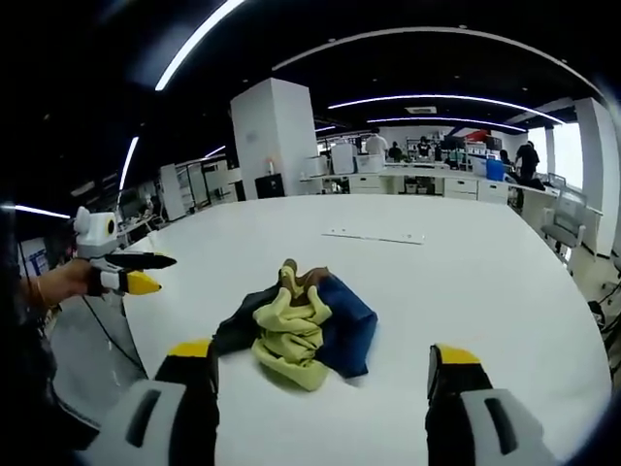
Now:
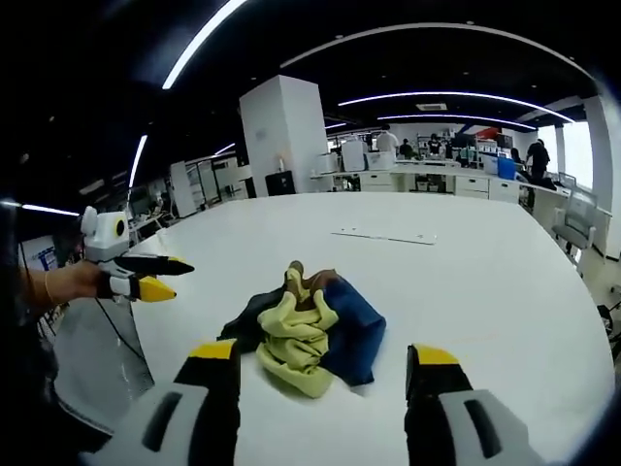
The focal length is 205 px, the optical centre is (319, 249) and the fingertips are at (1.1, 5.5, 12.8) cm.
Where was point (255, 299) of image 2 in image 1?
[249, 297]
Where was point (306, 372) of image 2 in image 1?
[302, 365]
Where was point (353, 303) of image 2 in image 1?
[345, 299]
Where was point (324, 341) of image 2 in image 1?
[318, 335]
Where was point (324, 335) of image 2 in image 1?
[318, 329]
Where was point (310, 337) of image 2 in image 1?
[304, 331]
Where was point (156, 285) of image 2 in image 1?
[143, 279]
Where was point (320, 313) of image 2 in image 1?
[314, 308]
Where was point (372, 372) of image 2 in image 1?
[366, 364]
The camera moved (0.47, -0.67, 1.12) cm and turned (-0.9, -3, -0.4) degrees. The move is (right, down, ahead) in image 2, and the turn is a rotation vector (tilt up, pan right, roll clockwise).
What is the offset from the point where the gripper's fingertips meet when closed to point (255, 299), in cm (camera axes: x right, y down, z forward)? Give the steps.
Same point in image 1: (249, 297)
Lens distortion: small
Without the rotation = (249, 297) rotated by (0.9, 3, 0.4) degrees = (261, 292)
Disparity in y = 292 − 299 = -7 px, too small to triangulate
Depth ≈ 30.2 cm
Right of the camera ≈ -9.9 cm
Down from the camera ≈ 7.7 cm
From the fingertips = (right, down, depth) − fingertips = (-9.9, 7.7, 30.2) − (1.1, 5.5, 12.8) = (-11.0, 2.2, 17.4) cm
Between the fingers? no
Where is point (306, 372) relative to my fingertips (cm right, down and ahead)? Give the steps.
Same point in image 1: (302, 365)
Lens distortion: too large to triangulate
Depth ≈ 19.5 cm
Right of the camera ≈ -1.4 cm
Down from the camera ≈ 13.3 cm
From the fingertips = (right, down, depth) − fingertips = (-1.4, 13.3, 19.5) − (1.1, 5.5, 12.8) = (-2.5, 7.8, 6.7) cm
Between the fingers? no
